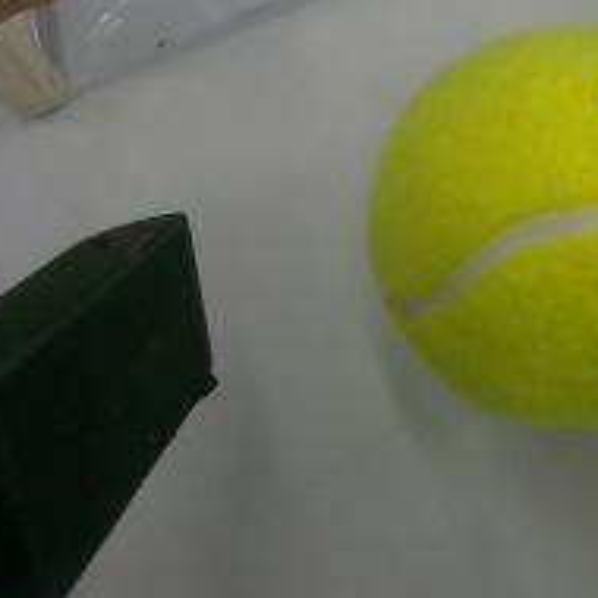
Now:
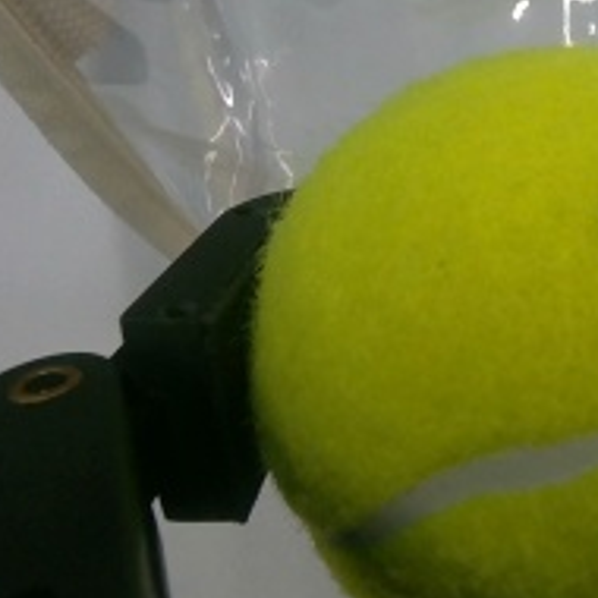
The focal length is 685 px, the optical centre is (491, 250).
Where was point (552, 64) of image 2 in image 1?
moved
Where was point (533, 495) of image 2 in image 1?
moved
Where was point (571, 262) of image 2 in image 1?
moved
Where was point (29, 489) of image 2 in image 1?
on the gripper
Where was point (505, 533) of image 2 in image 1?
moved
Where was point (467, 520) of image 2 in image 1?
moved
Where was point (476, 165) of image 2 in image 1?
moved
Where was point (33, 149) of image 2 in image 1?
out of view
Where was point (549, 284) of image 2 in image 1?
moved
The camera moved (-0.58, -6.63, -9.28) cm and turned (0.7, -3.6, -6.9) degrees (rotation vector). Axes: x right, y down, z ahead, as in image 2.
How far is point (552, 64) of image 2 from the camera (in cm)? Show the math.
Same point in image 1: it moved, so can't triangulate
Estimated depth ≈ 7.4 cm
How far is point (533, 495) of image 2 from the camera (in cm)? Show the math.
Same point in image 1: it moved, so can't triangulate
Estimated depth ≈ 5.7 cm
